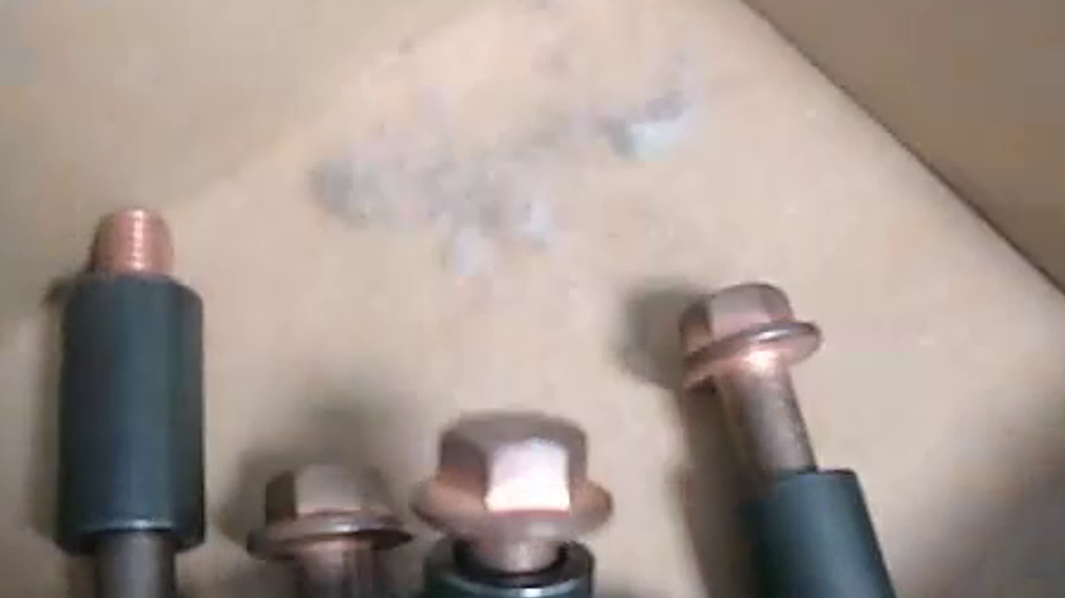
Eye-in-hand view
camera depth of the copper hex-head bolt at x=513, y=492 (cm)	10
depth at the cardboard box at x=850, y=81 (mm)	177
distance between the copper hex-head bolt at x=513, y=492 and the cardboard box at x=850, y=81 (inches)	4
